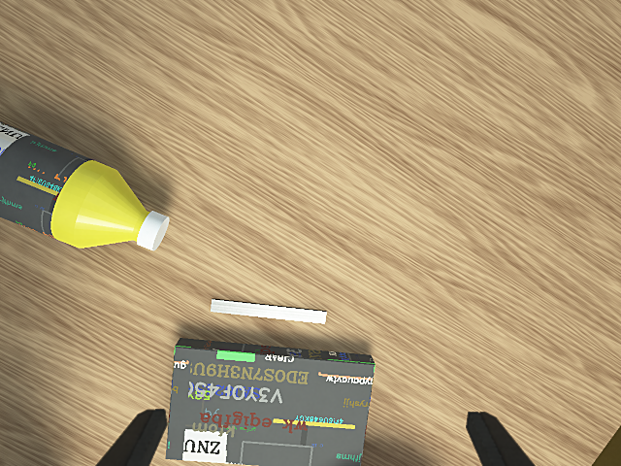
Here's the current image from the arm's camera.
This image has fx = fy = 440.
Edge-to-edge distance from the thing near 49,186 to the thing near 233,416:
3.5 in
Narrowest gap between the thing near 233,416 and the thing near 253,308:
1.1 in
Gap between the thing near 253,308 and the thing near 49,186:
2.7 in
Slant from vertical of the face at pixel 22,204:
72°
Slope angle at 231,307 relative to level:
2°
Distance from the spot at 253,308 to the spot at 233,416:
3.9 in
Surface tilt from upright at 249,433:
90°
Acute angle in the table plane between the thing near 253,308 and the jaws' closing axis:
7°
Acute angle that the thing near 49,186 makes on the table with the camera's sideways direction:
23°
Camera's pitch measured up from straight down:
8°
